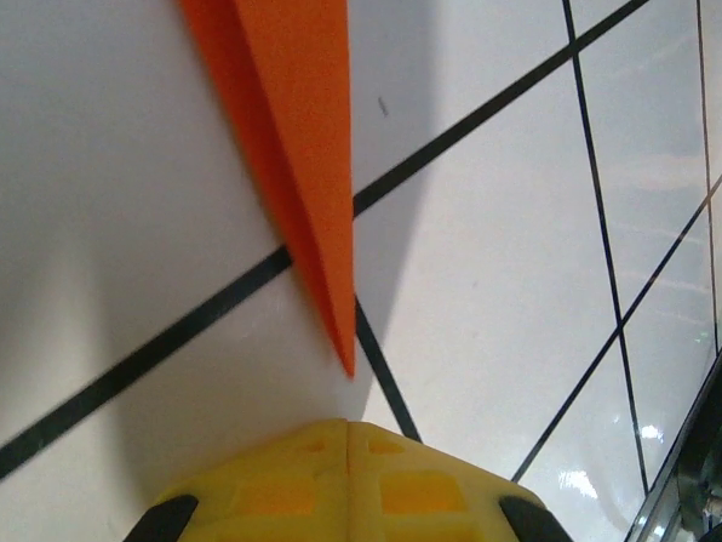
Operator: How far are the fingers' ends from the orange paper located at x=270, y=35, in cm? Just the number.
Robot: 7.4
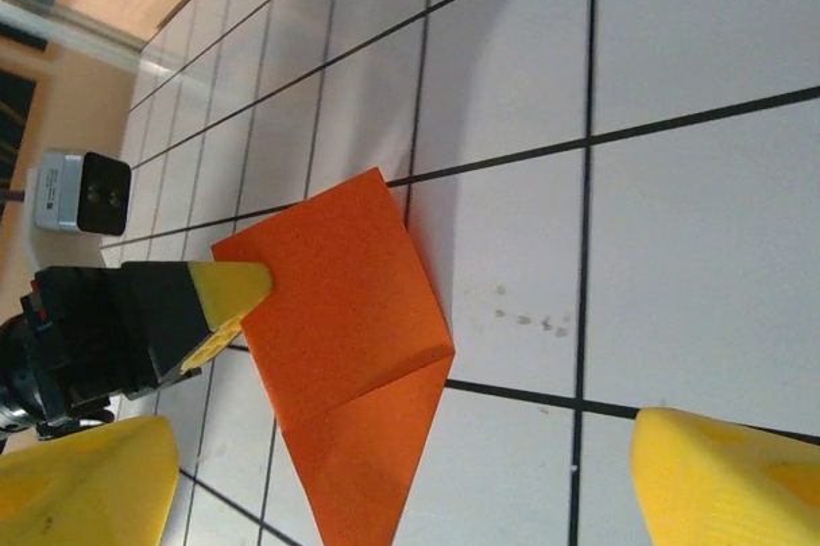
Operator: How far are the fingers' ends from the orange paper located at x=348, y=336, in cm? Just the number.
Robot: 16.5
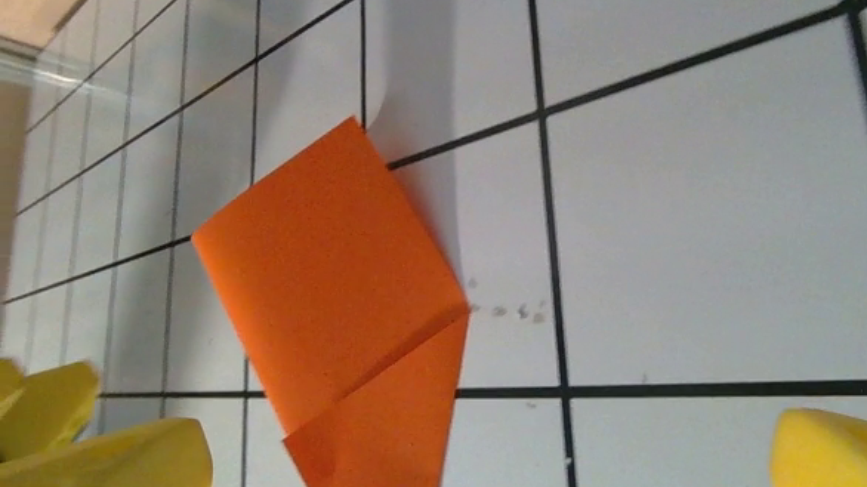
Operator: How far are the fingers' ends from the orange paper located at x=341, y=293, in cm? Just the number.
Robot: 16.2
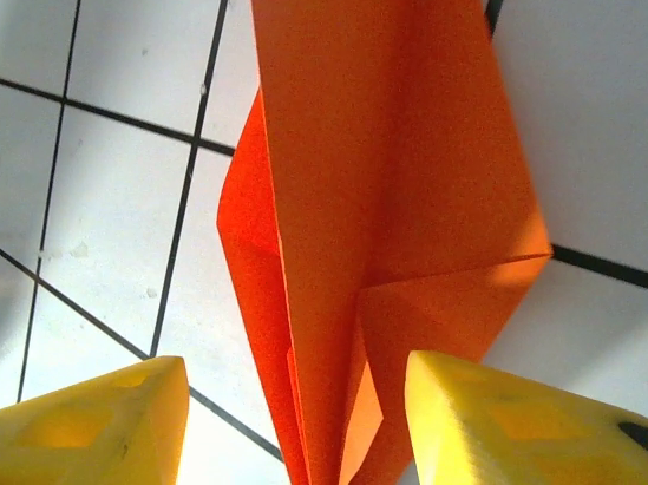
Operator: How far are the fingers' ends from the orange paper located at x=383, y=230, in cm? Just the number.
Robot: 6.0
